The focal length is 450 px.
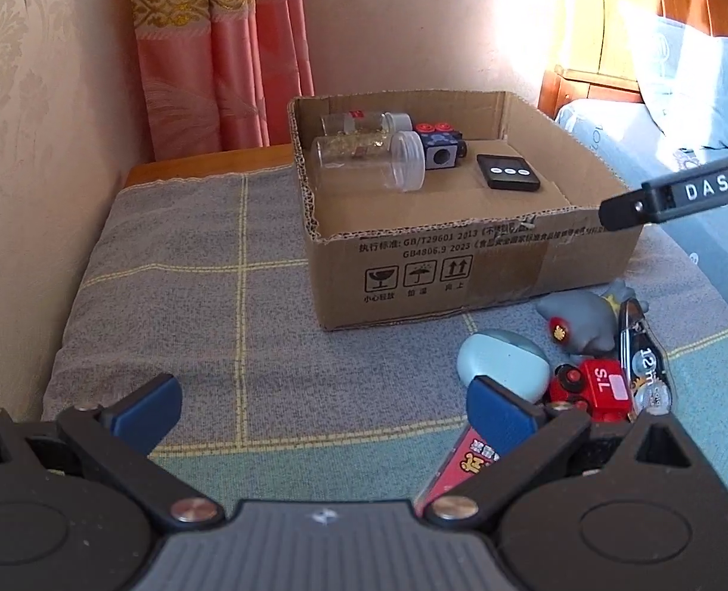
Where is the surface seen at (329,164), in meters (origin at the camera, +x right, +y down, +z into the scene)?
(-0.030, -0.117, 0.385)

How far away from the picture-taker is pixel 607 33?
2.920 ft

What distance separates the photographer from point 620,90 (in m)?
0.988

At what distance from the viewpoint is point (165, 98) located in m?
0.493

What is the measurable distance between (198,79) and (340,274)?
0.391 meters

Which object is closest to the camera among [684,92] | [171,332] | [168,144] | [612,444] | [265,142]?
[612,444]

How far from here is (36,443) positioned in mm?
72

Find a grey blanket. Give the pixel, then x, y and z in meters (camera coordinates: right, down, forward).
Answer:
(222, 291), at (-0.103, -0.002, 0.314)

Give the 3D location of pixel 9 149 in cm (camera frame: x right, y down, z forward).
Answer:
(-24.7, -10.1, 22.5)

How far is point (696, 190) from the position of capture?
0.162 m

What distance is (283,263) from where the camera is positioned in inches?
13.47

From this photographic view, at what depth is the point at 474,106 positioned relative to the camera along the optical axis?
18.13 inches

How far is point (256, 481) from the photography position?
0.219 metres

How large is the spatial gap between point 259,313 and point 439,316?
0.409 ft

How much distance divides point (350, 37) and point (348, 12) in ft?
0.223

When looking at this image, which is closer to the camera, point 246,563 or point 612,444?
point 246,563

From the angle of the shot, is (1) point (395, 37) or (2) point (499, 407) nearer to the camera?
(2) point (499, 407)

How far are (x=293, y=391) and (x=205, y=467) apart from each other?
70 mm
